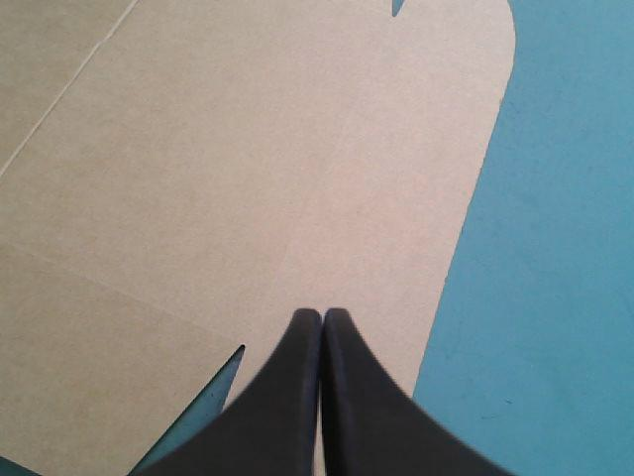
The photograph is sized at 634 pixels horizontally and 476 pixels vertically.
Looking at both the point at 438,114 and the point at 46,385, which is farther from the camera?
the point at 438,114

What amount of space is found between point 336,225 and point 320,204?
0.018 m

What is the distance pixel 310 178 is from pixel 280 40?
0.115m

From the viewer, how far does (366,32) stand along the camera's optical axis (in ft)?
1.244

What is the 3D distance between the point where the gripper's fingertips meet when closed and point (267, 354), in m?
0.175

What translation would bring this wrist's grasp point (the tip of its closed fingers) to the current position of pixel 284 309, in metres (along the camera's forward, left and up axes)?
(0.175, 0.020, -0.026)

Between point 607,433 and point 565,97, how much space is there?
23.5cm

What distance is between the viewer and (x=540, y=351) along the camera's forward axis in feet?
0.997

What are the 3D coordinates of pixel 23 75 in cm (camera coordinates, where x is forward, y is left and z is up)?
(33.9, 20.0, 9.5)

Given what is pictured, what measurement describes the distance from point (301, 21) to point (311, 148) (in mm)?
109

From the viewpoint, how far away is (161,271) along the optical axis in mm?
300

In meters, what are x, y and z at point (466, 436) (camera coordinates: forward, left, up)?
(0.282, -0.086, -0.127)

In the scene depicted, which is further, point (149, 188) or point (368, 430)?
point (149, 188)

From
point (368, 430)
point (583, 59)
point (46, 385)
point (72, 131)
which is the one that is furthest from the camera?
point (583, 59)

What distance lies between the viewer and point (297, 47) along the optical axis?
0.368 metres

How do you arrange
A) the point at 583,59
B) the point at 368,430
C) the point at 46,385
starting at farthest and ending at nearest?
the point at 583,59
the point at 46,385
the point at 368,430

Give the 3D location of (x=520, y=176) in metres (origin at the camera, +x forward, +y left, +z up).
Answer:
(0.348, -0.145, 0.028)

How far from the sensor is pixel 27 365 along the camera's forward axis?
274 mm

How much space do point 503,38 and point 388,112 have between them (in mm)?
123

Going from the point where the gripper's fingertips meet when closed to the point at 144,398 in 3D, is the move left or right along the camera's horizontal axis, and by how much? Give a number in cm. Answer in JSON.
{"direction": "left", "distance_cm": 9.6}

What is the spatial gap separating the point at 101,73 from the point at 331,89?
0.161m

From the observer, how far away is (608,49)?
0.398 metres

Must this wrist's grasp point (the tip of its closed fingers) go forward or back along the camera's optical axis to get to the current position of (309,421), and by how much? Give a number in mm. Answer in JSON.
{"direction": "back", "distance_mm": 49}

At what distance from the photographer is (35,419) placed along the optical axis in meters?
0.265

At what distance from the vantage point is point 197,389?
27.7cm

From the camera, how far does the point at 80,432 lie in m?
0.264

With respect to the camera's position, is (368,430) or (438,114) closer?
(368,430)
